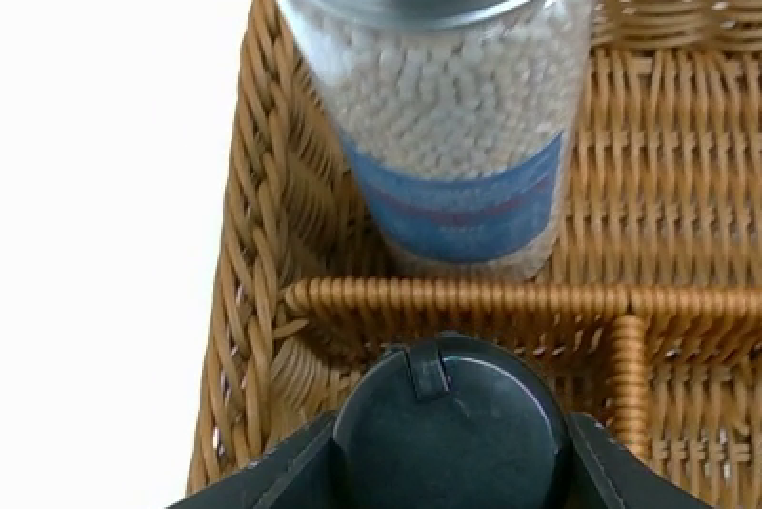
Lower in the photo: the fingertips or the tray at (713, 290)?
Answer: the fingertips
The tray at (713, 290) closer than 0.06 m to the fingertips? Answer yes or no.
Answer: no
